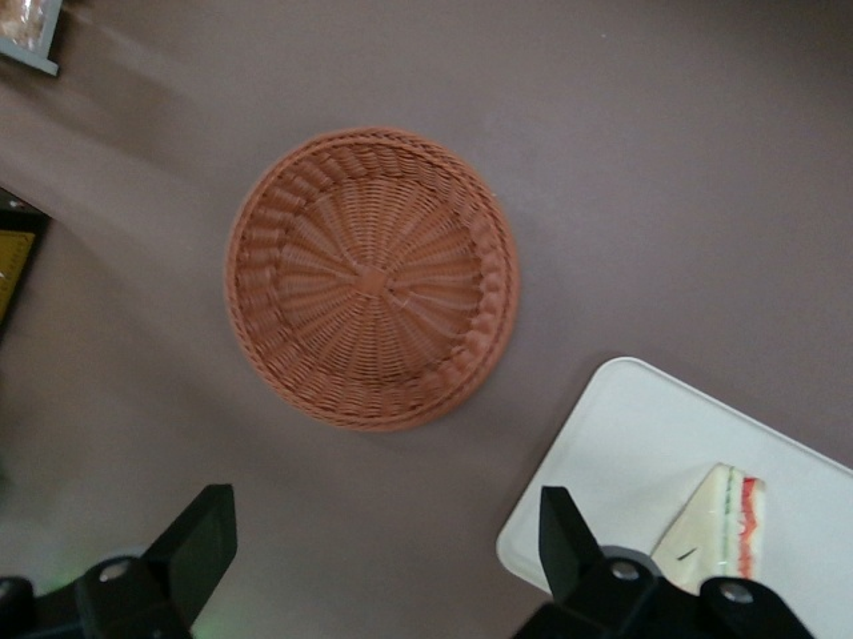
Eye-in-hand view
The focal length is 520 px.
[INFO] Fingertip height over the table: 39 centimetres.
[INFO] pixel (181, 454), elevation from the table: 0 centimetres.
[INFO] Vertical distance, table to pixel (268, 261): 2 centimetres.
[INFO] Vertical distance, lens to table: 54 centimetres.
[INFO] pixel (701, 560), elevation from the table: 5 centimetres.
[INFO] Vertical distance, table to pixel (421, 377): 2 centimetres.
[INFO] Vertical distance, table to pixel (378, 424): 5 centimetres.
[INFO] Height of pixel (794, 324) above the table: 0 centimetres.
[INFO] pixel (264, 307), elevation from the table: 3 centimetres.
